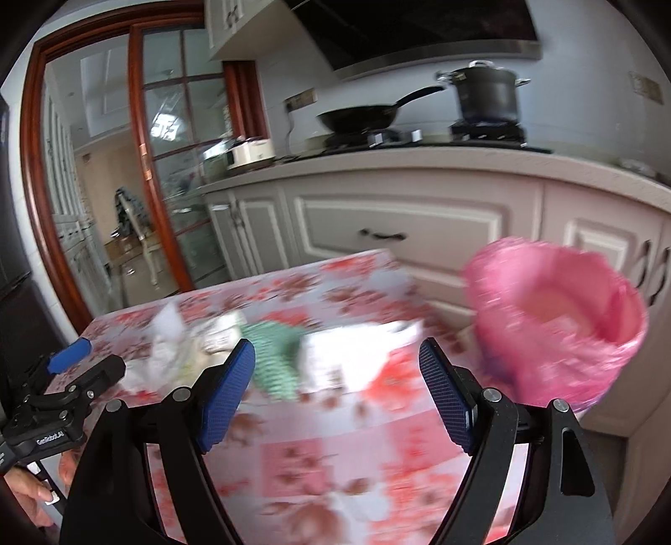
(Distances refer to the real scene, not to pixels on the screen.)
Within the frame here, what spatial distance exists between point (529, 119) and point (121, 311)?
141.7 centimetres

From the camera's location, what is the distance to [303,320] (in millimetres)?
362

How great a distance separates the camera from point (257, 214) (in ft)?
3.230

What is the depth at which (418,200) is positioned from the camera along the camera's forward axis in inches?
20.87

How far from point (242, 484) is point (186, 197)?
1.628m

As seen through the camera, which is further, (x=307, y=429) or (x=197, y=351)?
(x=197, y=351)

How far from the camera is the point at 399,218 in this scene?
1.915 feet

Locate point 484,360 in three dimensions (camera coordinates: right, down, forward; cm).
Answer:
(15.6, 8.9, 23.4)

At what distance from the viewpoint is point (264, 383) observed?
0.234 meters

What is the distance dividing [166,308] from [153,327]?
0.116ft

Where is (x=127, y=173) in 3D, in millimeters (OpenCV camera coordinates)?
(-4266, -2109, 3650)

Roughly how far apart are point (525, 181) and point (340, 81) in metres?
1.093

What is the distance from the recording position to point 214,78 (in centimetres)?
121.4

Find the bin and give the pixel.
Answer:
[554, 319]

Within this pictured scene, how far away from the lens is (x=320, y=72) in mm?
1055

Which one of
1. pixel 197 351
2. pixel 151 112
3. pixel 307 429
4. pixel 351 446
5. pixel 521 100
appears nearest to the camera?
pixel 351 446

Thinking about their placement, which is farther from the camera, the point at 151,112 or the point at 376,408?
the point at 151,112

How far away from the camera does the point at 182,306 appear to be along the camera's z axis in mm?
454

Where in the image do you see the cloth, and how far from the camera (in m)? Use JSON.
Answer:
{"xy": [327, 461], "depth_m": 0.175}
